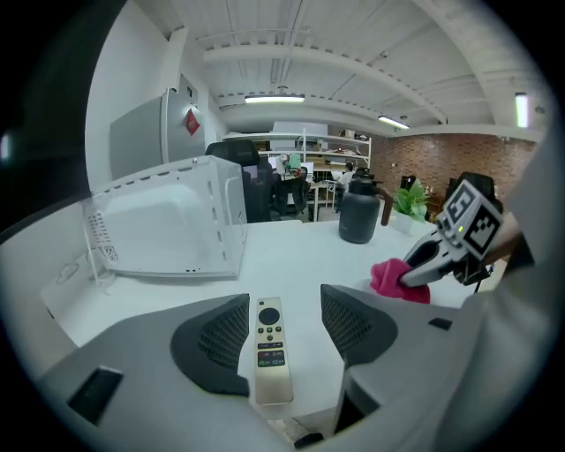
Question: Would the point at <287, 347> be more than 30 cm from the camera in this shot?
Answer: No.

Question: Quick one: how much further out is the point at <313, 155> than the point at <343, 204>?
Answer: 261.0 cm.

Question: Give the depth of the point at <320, 149> relative to the camera.
Answer: 310.9 cm.

